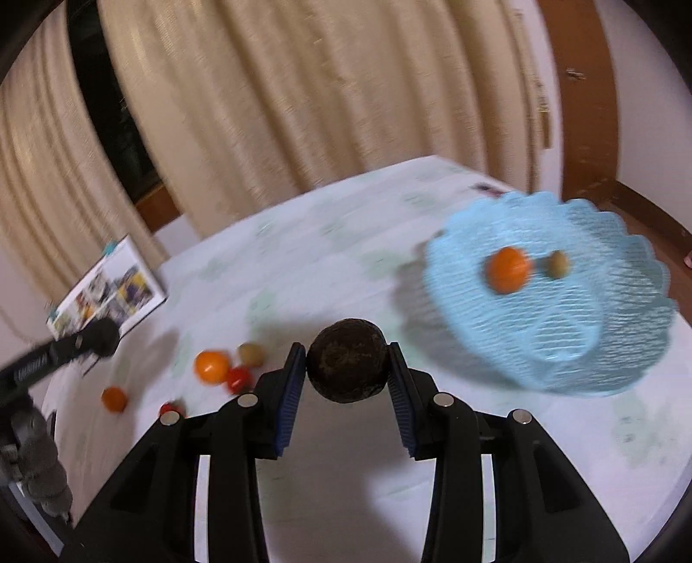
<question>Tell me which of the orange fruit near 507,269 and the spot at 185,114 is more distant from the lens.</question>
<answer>the spot at 185,114</answer>
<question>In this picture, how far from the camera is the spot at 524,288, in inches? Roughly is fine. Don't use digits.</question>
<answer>eight inches</answer>
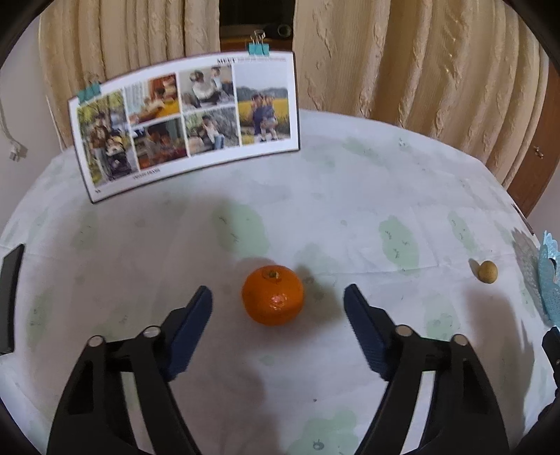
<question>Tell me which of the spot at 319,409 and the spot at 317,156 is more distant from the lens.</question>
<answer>the spot at 317,156</answer>
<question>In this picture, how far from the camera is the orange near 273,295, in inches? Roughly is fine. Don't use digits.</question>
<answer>five inches</answer>
